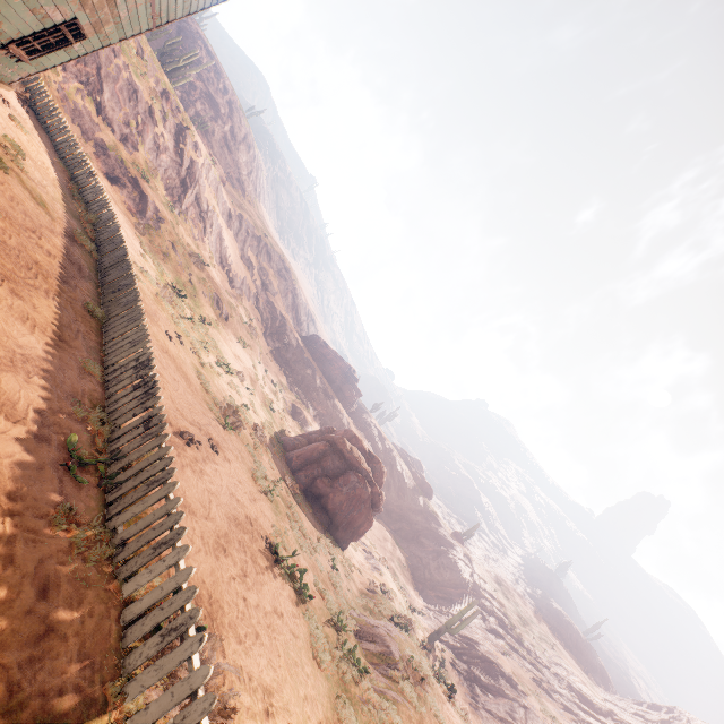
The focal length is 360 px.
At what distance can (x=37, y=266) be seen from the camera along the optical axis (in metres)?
7.48

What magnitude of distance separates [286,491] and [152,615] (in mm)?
13893

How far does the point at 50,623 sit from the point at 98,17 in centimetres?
1144

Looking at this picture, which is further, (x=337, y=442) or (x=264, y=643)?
(x=337, y=442)

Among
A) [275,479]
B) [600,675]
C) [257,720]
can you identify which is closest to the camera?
[257,720]

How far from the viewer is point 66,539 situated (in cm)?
404

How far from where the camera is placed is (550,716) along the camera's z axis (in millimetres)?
28984

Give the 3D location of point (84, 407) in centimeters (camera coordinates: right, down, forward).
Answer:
(-457, 75, 595)

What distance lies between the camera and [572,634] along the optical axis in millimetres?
61000

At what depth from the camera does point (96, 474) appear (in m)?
5.17

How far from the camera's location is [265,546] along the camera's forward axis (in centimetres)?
922

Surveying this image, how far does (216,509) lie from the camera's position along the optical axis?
7.84 m

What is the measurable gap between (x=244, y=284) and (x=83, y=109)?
71.7ft

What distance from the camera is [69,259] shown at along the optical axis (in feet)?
30.5

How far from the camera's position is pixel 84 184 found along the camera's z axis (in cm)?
1399

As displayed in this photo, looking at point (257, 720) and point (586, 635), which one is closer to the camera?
point (257, 720)

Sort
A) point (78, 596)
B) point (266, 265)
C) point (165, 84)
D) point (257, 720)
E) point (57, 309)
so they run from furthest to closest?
1. point (266, 265)
2. point (165, 84)
3. point (57, 309)
4. point (257, 720)
5. point (78, 596)

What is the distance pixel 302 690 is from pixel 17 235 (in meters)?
10.6

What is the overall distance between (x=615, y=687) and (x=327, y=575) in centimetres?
8605

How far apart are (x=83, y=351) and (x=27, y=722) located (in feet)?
19.9

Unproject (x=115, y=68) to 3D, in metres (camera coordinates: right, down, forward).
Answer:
(-16.77, -20.01, 24.67)

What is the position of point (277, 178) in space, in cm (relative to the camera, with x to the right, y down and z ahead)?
(-1819, -3967, 7812)

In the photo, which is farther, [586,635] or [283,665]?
[586,635]
